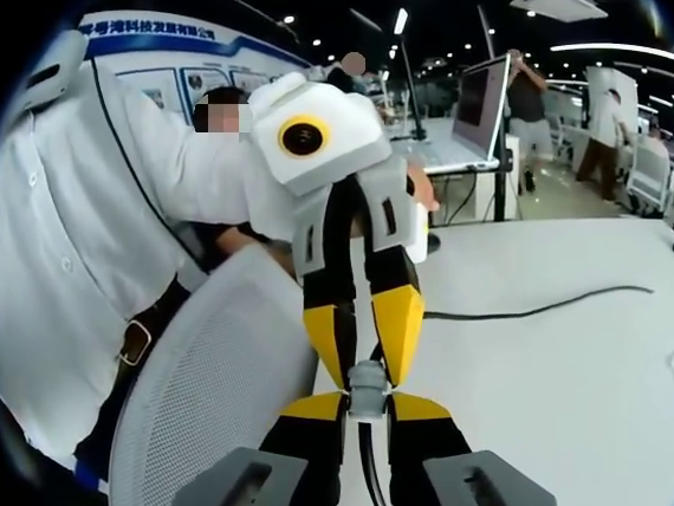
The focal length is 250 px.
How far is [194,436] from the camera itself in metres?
0.168

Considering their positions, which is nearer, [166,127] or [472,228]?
[166,127]

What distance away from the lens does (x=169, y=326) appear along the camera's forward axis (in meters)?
0.219

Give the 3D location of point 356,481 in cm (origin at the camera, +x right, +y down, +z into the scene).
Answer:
(1.4, 22.7, 17.2)

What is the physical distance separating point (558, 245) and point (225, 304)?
60.9 centimetres

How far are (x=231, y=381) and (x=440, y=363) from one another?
251 millimetres

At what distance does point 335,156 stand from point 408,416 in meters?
0.139

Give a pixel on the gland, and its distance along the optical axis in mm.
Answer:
[368, 394], 99 mm

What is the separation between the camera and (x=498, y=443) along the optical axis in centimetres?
15.9

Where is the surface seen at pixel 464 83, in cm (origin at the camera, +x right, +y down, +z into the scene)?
(36.2, -52.2, 55.5)

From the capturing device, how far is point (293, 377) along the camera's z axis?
0.984ft

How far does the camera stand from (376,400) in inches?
3.79

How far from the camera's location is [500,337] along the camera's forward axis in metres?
0.267

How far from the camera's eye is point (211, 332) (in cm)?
25.6

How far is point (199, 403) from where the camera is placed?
0.201 metres

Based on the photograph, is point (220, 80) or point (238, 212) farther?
point (220, 80)

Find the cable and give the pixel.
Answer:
(370, 471)

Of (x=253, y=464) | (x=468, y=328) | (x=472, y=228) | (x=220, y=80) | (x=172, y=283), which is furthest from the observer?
(x=220, y=80)

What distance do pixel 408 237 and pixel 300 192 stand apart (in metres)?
0.081
